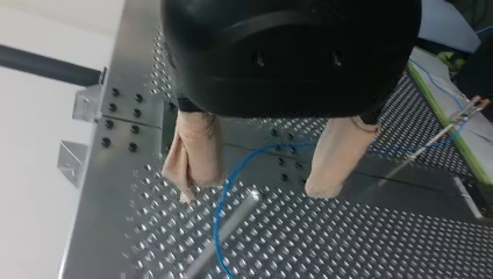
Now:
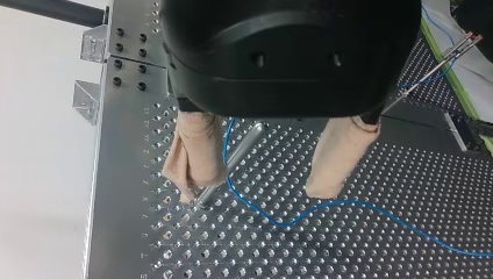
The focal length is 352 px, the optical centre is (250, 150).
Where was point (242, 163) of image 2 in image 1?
[238, 231]
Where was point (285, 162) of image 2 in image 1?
[286, 230]
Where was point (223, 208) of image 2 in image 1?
out of view
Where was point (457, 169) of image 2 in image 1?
[473, 238]
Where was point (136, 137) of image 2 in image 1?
[121, 202]
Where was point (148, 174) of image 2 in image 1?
[130, 245]
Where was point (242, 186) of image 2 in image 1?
[237, 259]
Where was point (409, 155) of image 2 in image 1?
[420, 222]
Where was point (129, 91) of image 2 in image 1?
[118, 152]
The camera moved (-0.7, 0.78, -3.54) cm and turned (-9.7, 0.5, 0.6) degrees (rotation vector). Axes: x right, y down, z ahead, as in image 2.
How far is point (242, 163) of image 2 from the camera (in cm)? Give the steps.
Same point in image 1: (238, 231)
Lens distortion: small
With the camera's turn undone = (238, 231) rotated by (9.7, -0.5, -0.6) degrees = (236, 170)
Shift in y = 170 − 163 = 7 px, too small to triangulate
Estimated depth ≈ 47.0 cm
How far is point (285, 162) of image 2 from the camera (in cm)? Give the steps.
Same point in image 1: (286, 230)
Lens distortion: small
With the camera's turn undone = (286, 230) rotated by (9.7, -0.5, -0.6) degrees = (283, 169)
Shift in y = 169 − 162 = 7 px, too small to triangulate
Estimated depth ≈ 50.1 cm
